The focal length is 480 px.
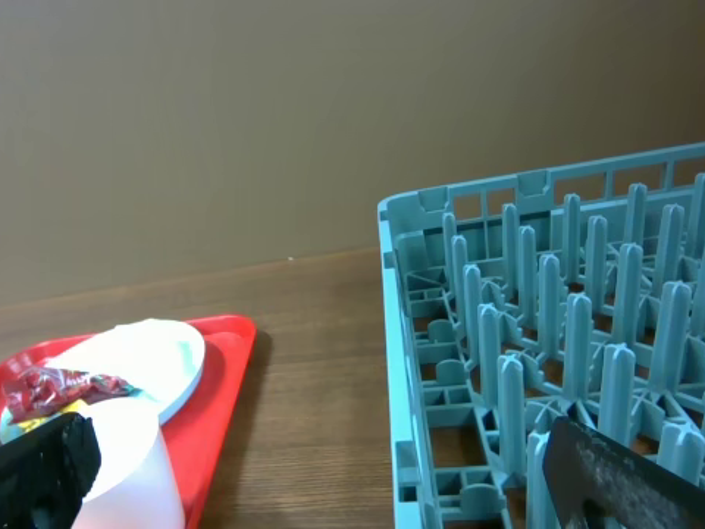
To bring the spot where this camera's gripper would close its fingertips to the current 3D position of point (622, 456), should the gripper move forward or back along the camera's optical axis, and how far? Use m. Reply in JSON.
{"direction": "back", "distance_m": 0.018}

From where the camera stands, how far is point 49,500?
0.254 ft

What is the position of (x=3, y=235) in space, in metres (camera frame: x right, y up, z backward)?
(-0.492, 0.041, -0.632)

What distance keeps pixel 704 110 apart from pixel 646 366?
375mm

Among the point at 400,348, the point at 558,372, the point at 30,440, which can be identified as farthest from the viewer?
the point at 558,372

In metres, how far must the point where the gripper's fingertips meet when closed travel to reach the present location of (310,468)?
0.253

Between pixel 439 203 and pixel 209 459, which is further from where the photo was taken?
pixel 439 203

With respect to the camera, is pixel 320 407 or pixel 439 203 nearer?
pixel 320 407

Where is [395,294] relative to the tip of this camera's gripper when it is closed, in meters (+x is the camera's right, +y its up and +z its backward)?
(0.035, 0.015, -0.215)

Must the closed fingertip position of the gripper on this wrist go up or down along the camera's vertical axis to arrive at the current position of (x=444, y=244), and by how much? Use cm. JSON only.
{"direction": "up", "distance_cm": 5.5}

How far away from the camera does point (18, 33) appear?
52.2 cm

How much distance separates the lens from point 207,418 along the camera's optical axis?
1.253 feet

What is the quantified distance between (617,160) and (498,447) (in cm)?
30.3

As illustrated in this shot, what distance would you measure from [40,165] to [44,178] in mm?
18

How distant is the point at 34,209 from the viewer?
24.24 inches

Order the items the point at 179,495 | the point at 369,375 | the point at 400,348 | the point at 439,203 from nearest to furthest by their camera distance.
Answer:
the point at 400,348, the point at 179,495, the point at 369,375, the point at 439,203

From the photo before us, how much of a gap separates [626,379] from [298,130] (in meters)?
0.440

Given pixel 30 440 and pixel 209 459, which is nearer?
pixel 30 440

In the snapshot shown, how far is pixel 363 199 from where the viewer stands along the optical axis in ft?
1.994

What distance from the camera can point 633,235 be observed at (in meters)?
0.441

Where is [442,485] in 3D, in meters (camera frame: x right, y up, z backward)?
(0.053, -0.130, -0.283)

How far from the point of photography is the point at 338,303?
0.516m

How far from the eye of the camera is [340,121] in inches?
22.29

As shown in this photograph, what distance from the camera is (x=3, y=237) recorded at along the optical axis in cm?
63.4

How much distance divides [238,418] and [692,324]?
1.136 ft

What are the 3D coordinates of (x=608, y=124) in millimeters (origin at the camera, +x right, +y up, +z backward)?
(293, 161, -567)

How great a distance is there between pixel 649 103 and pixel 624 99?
0.029 metres
